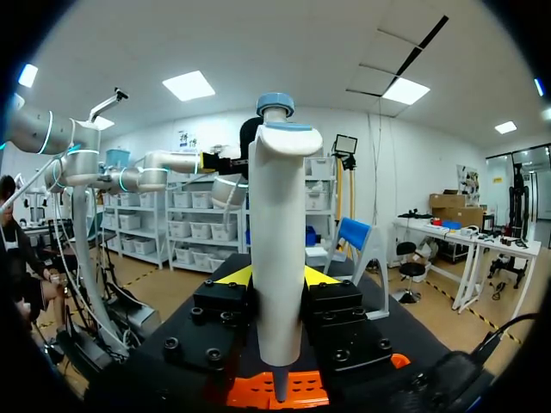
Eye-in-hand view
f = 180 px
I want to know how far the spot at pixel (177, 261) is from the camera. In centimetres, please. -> 238 cm
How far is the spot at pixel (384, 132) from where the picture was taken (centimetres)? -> 266 cm
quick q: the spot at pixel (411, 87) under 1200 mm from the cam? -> no
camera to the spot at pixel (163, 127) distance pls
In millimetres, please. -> 2841 mm
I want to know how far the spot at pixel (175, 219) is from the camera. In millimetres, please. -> 2745 mm
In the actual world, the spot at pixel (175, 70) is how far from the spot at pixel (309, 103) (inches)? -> 81 in
